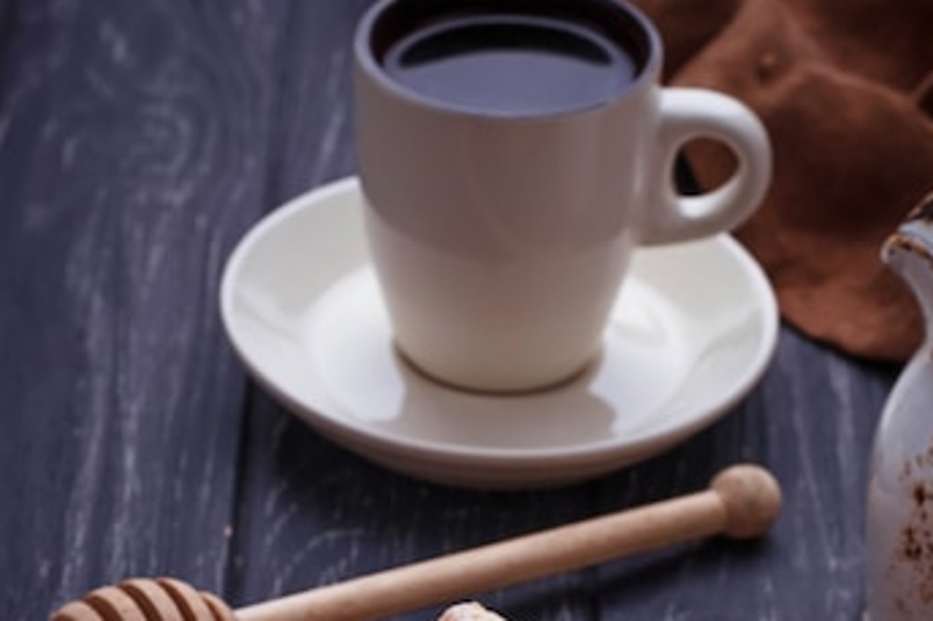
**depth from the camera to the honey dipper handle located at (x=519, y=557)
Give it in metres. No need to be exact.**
I'd estimate 0.74m.

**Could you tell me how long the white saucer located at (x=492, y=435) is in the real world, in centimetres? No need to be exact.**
I make the white saucer located at (x=492, y=435) about 12cm.

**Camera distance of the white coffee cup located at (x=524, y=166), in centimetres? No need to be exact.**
It's roughly 74cm from the lens.

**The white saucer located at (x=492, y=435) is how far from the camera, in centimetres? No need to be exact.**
Looks like 78cm.

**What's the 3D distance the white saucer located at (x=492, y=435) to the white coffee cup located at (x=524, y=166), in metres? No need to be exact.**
About 0.06m, straight-line.

